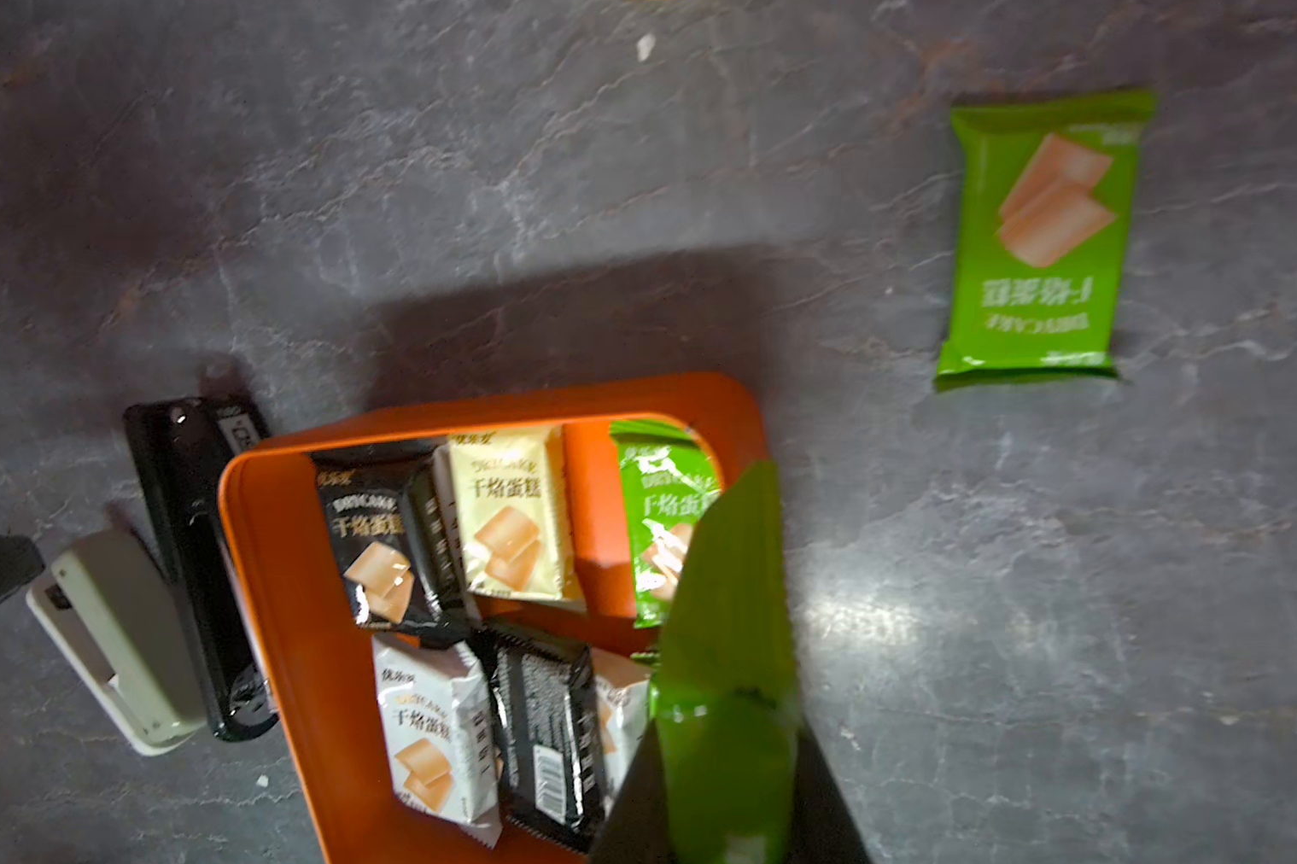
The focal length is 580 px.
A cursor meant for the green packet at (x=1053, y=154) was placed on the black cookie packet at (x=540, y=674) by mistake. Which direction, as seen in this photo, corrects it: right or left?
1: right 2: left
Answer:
1
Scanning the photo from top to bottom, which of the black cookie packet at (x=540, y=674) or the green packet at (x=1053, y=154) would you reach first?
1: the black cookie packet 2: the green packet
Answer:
2
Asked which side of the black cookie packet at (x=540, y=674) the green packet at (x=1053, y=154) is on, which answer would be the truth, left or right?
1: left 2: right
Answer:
2
